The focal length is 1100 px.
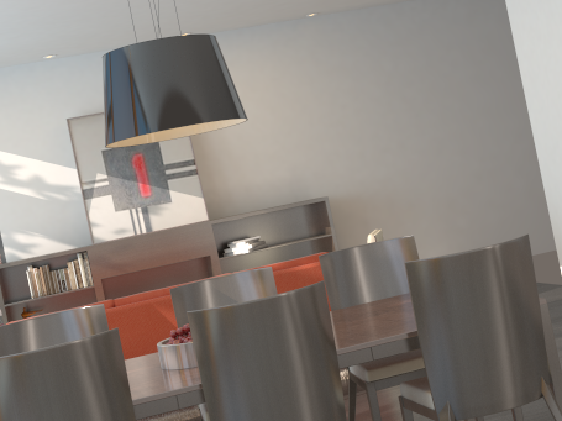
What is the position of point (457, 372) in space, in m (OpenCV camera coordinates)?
(0.61, 0.56, 3.78)

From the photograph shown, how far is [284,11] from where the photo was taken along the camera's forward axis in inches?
450

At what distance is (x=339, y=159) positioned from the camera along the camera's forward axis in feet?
39.9

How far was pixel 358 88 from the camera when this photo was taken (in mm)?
12204

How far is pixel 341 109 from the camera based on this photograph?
1216cm

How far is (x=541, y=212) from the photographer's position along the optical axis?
12.6 m

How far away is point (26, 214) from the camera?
11567 millimetres

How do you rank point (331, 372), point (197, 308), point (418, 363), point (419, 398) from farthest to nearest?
point (197, 308), point (418, 363), point (419, 398), point (331, 372)

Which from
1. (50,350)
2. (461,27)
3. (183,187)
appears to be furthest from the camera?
(461,27)

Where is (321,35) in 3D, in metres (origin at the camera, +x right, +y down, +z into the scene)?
(0.46, -1.95, 12.15)

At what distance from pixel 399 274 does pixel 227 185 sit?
6.82 m

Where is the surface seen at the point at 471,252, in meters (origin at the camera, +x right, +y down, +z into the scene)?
(0.65, 0.14, 3.70)

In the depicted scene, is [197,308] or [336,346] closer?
[336,346]

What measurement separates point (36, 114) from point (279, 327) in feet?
27.9

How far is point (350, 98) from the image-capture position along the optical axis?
480 inches

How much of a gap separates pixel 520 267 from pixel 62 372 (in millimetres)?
1571

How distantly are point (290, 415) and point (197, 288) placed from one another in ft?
5.09

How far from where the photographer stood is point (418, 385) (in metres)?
4.09

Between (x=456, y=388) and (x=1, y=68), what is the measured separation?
8.75 m

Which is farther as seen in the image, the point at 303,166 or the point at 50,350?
the point at 303,166

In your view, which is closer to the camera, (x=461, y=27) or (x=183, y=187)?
(x=183, y=187)

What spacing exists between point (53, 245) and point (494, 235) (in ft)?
16.0

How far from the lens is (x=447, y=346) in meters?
3.77
